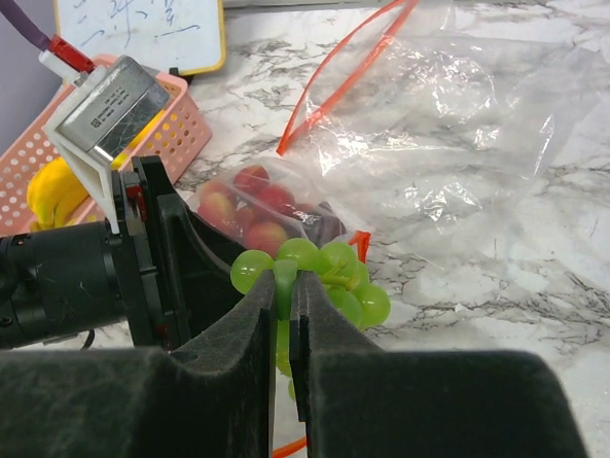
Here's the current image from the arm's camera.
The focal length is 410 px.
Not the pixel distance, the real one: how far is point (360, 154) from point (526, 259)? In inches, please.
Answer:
7.9 inches.
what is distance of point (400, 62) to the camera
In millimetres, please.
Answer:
501 millimetres.
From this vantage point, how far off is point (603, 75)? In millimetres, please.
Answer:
410 millimetres.
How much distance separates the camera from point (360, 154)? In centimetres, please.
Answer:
45.8 centimetres.
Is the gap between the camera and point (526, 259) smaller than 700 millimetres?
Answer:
Yes.
